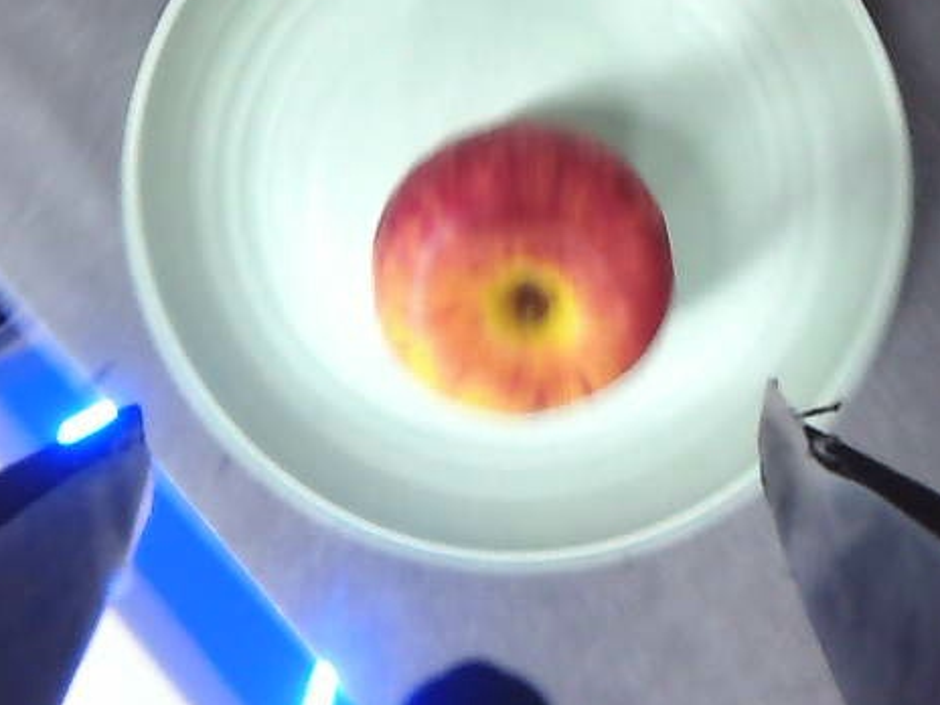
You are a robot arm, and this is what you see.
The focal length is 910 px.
Looking at the apple, how wide is it, in millimeters? Roughly is fine.
66 mm.
